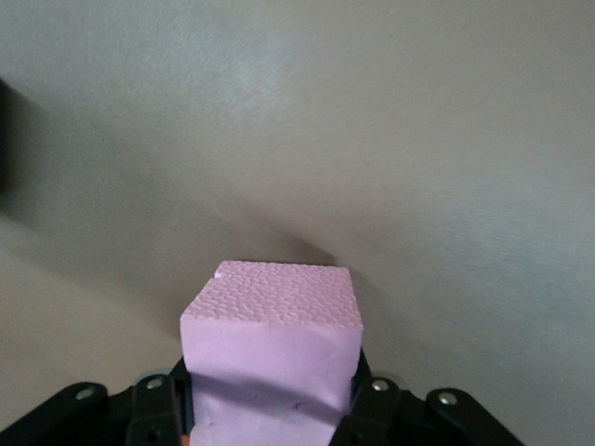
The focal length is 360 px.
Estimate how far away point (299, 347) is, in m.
0.120
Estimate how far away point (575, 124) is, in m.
0.161
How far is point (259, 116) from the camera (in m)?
0.169
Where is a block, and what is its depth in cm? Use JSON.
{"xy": [271, 330], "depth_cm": 11.9}
